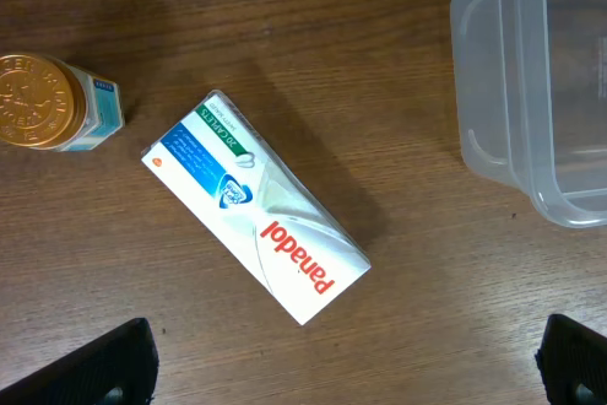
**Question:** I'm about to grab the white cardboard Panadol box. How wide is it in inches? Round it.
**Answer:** 2 inches

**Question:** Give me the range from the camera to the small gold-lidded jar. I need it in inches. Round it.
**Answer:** 6 inches

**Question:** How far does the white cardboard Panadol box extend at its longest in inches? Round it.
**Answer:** 5 inches

